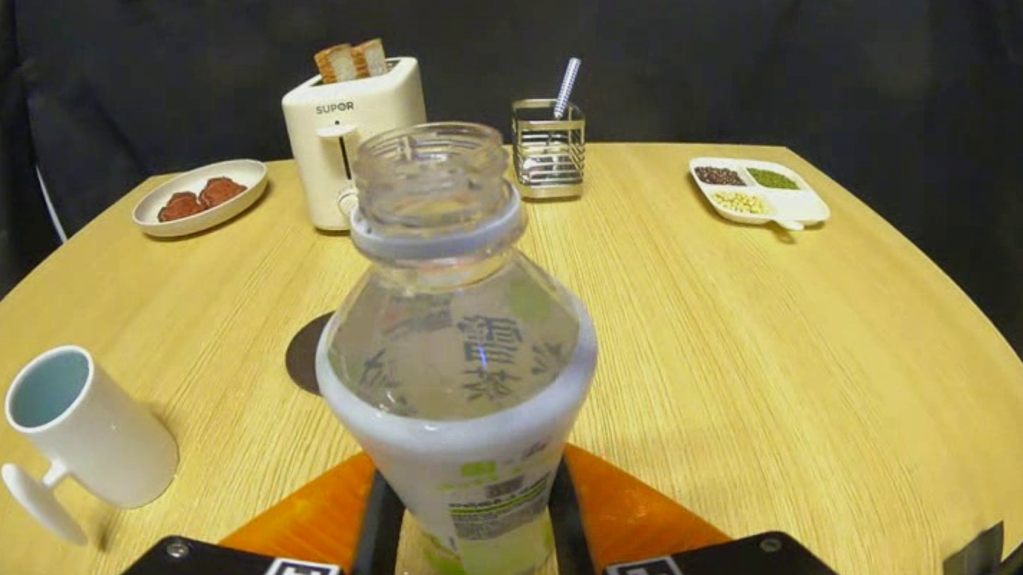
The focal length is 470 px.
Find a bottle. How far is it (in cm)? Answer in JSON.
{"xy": [457, 367], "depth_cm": 7.9}
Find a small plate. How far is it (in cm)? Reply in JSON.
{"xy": [200, 199], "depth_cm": 52.7}
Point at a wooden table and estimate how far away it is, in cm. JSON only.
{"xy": [767, 354], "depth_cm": 25.4}
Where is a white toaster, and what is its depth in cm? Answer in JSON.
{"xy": [341, 137], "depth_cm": 37.3}
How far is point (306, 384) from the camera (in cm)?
26.7
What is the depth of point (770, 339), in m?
0.264
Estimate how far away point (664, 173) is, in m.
0.530
